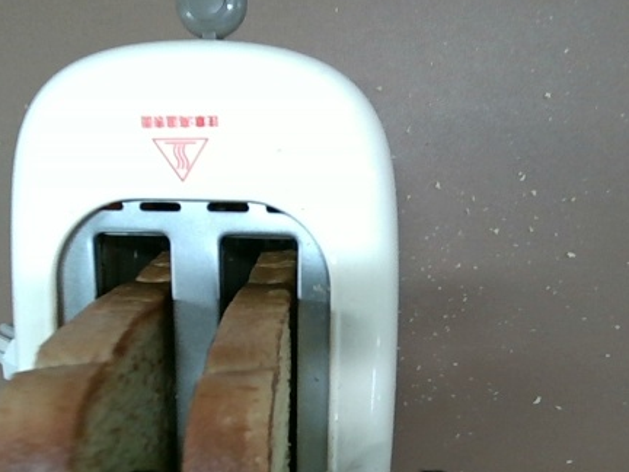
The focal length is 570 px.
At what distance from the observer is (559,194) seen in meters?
0.325

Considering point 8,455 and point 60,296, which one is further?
point 60,296

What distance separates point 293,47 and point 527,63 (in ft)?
0.435

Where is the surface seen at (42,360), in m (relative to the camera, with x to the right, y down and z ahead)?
(-0.067, 0.031, 0.138)

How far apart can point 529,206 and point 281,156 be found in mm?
204

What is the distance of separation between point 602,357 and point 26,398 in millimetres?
315

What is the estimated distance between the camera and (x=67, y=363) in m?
0.138

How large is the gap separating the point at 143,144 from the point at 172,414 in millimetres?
87

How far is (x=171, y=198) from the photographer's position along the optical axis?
0.177 meters

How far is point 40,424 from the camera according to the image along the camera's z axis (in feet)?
0.396

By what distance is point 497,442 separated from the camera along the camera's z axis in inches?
13.30

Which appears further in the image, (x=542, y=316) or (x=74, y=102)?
(x=542, y=316)

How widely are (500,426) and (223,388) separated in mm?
264

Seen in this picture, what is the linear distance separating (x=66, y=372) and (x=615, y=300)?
305mm

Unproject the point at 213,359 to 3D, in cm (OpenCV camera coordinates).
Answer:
(-2.5, 3.0, 13.7)

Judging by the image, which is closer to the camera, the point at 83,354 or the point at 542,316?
the point at 83,354

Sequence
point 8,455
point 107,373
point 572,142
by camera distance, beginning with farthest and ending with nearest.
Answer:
point 572,142 → point 107,373 → point 8,455

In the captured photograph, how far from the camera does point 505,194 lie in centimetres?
32.7

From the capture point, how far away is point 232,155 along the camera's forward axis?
17.3 centimetres

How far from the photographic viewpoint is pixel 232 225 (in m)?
0.179

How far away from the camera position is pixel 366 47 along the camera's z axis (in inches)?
12.89

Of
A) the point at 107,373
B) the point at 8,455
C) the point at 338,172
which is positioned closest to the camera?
the point at 8,455

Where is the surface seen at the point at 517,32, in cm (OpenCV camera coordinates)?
(11.4, -11.3, 32.1)
